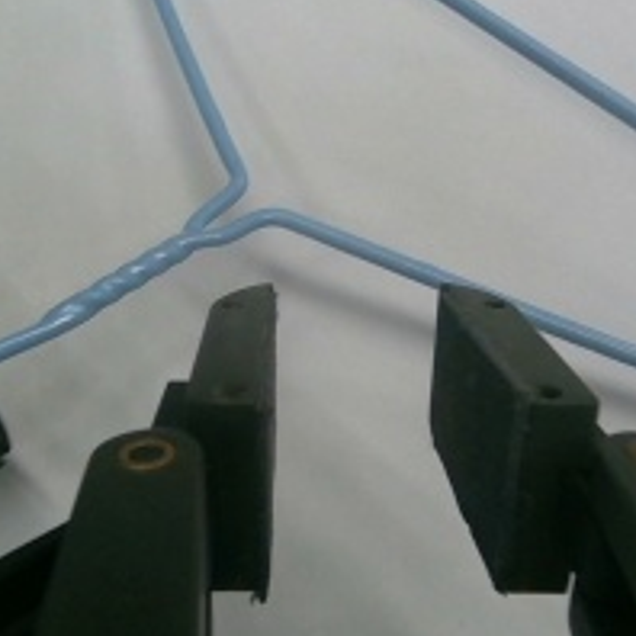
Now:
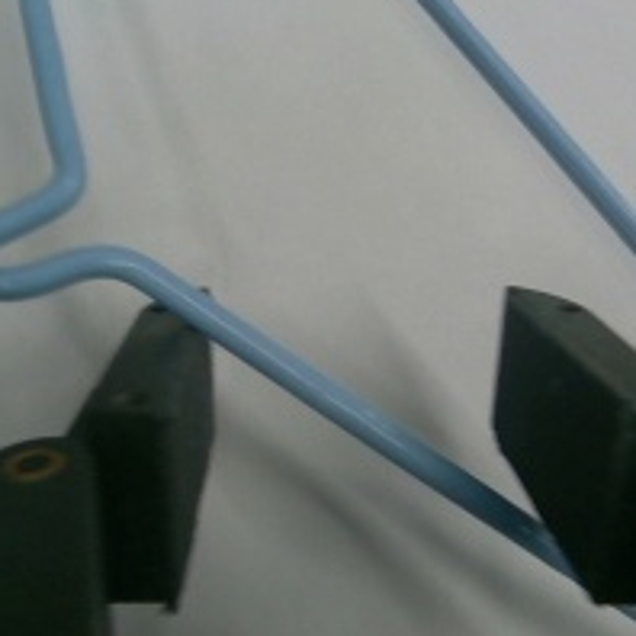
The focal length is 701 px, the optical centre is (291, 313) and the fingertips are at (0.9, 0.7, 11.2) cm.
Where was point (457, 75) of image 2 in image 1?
[486, 44]
